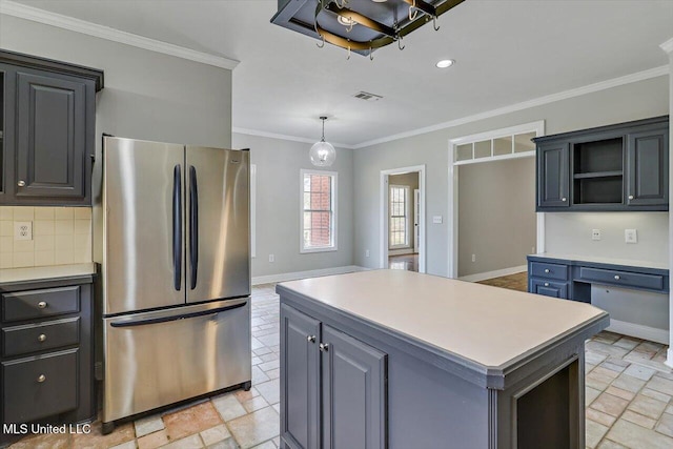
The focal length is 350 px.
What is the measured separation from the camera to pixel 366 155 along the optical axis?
23.5ft

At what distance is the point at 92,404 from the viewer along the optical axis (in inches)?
84.7

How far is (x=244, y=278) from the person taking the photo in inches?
101

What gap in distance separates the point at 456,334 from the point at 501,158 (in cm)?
431

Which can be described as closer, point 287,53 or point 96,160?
point 96,160

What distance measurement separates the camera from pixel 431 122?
5.48 meters

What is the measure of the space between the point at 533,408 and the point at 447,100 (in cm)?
388

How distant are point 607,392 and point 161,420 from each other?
310 centimetres

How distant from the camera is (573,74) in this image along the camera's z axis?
3.56m

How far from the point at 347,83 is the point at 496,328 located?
329 centimetres

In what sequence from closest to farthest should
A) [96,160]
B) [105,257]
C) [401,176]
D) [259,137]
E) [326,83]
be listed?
[105,257]
[96,160]
[326,83]
[259,137]
[401,176]

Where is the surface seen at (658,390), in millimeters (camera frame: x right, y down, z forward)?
(2359, 1216, 2570)

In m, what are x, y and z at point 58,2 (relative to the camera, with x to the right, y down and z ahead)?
(-1.84, -1.46, 2.32)

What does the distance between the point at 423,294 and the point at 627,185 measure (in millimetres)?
3034

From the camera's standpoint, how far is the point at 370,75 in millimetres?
3611

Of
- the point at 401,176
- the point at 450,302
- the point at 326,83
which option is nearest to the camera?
the point at 450,302

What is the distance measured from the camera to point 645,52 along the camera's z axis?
3.09 metres

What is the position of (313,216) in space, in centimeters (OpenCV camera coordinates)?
(-45, -17, 702)

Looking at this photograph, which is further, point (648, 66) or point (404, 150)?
point (404, 150)

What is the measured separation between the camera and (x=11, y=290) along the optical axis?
1903 millimetres

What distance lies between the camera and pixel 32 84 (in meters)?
2.07

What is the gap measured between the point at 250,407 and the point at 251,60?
288cm

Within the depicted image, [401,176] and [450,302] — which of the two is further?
[401,176]
